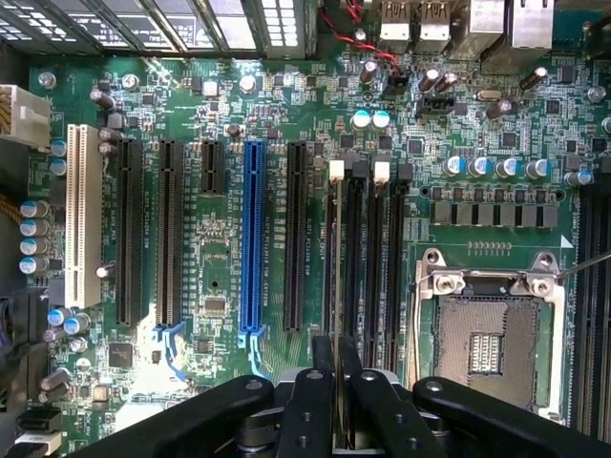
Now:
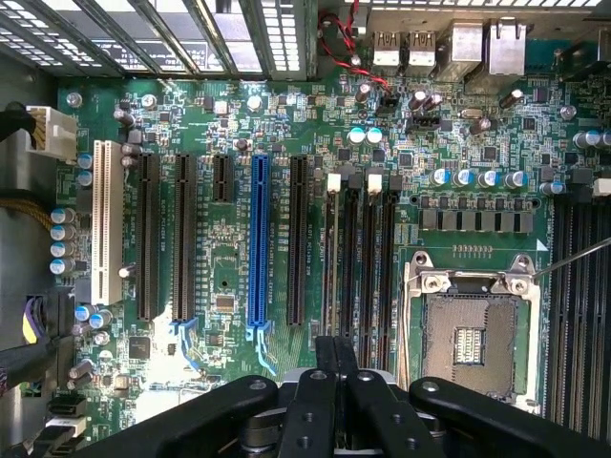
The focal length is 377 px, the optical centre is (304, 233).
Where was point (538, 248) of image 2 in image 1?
[563, 245]
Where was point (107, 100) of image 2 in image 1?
[84, 81]
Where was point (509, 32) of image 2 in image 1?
[535, 1]
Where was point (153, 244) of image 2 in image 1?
[135, 241]
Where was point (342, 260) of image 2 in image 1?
[345, 259]
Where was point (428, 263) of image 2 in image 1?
[440, 262]
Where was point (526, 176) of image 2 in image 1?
[550, 165]
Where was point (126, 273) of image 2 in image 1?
[104, 272]
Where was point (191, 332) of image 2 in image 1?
[177, 338]
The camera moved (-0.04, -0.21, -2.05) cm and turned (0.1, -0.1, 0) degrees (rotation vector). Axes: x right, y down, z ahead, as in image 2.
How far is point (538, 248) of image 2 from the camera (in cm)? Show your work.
Match in image 1: (563, 245)
Lens distortion: small
Without the rotation = (563, 245) rotated by (-0.1, 0.1, 0) degrees = (564, 246)
Shift in x = 564 - 538 = 26 px
Pixels from centre = 564 - 304 = 260 px
Depth = (focal length · move right - pixels from centre · move ahead) / shift = (377 · (-0.04) - 260 · (-2.05)) / 26 = (-15.08 - (-533)) / 26 = 517.92 / 26 = 19.9 cm
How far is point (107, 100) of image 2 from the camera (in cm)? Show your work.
Match in image 1: (84, 81)
Lens distortion: small
Without the rotation = (84, 81) rotated by (-0.1, 0.1, 0) degrees = (85, 82)
Shift in x = 85 - 107 = -22 px
Pixels from centre = 85 - 304 = -219 px
Depth = (focal length · move right - pixels from centre · move ahead) / shift = (377 · (-0.04) - (-219) · (-2.05)) / (-22) = (-15.08 - 448.95) / (-22) = -464.03 / (-22) = 21.1 cm
